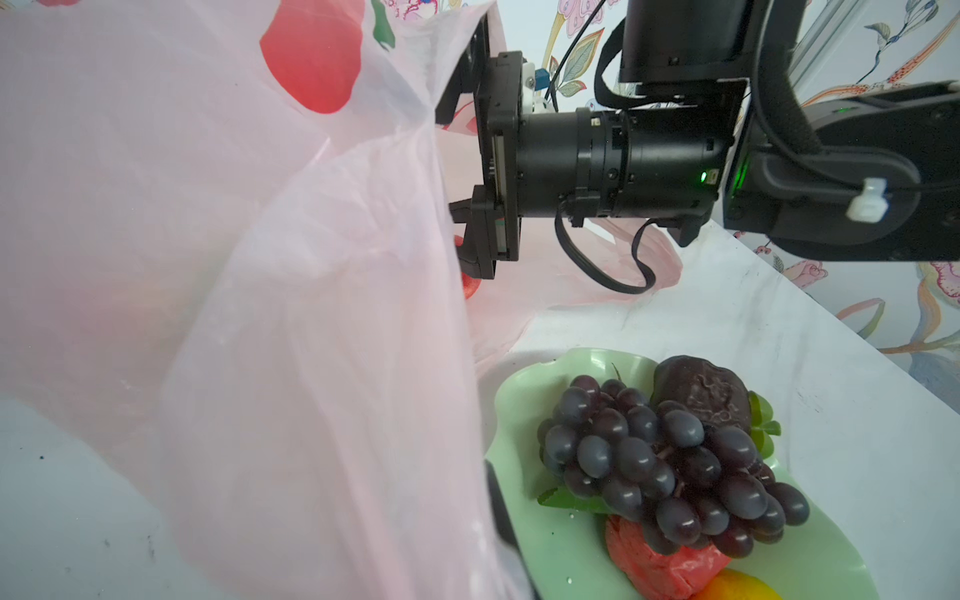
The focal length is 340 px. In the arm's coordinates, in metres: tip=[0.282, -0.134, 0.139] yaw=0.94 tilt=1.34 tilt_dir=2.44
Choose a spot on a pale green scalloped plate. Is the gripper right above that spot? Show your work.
Pale green scalloped plate: at (560, 560)
Spot straight below the gripper: (408, 593)
Error right in the image ≈ 0.091 m
Error up in the image ≈ 0.017 m
Image right, in the arm's axes = (cos(yaw), sin(yaw)) = (cos(0.94), sin(0.94)) = (0.590, 0.808)
Image up, in the arm's axes = (-sin(yaw), cos(yaw)) = (-0.808, 0.590)
Move = error right * image right + error up * image up = 0.091 * (0.590, 0.808) + 0.017 * (-0.808, 0.590) = (0.040, 0.084) m
Goal = tip + move = (0.282, -0.134) + (0.040, 0.084) = (0.322, -0.050) m
Length of the move = sqrt(0.040^2 + 0.084^2) = 0.093 m
Lined up (within 0.02 m)? 0.093 >= 0.02, so no
